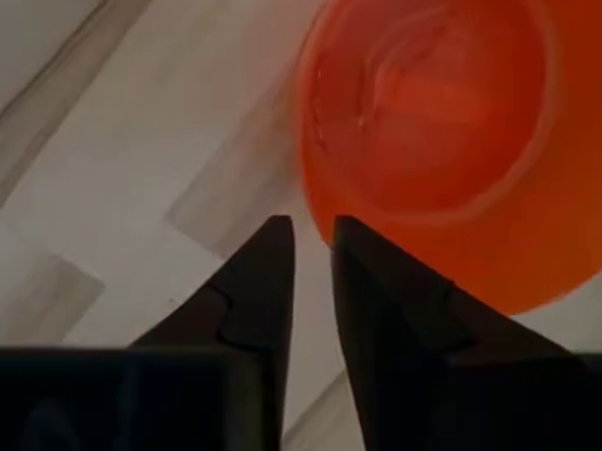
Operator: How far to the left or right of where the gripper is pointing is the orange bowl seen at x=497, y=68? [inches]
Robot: right 2.6
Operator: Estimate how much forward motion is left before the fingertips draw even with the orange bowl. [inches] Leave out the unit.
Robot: 3.4
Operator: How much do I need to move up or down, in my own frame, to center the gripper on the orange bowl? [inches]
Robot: up 0.7
